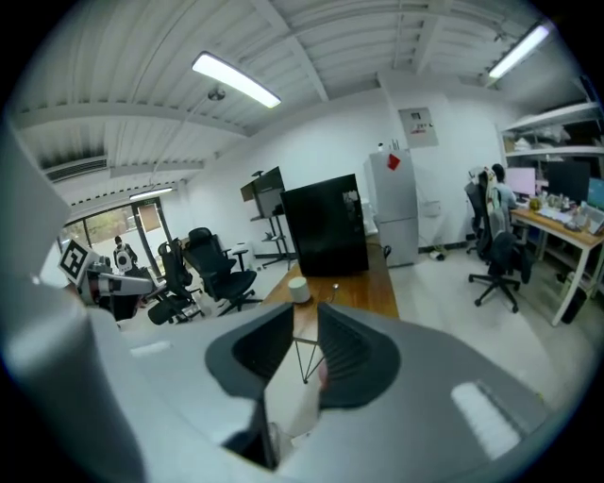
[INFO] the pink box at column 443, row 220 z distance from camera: can't see any pink box
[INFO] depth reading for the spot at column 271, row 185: 2.1 m
